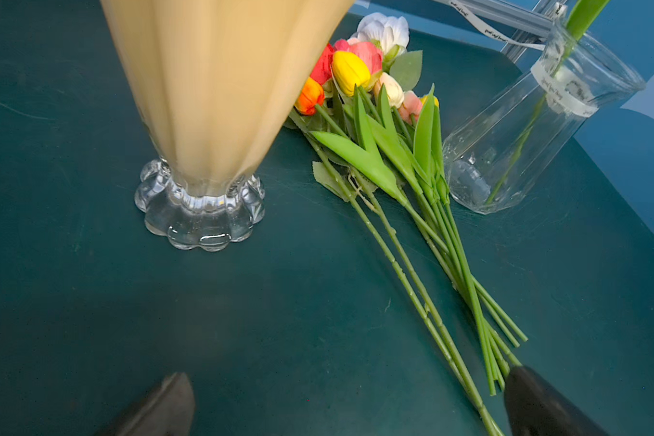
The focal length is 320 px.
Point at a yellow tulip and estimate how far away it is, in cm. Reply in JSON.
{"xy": [351, 71], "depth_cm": 31.8}
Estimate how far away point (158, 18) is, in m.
0.106
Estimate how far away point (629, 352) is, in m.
0.348
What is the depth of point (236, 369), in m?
0.195
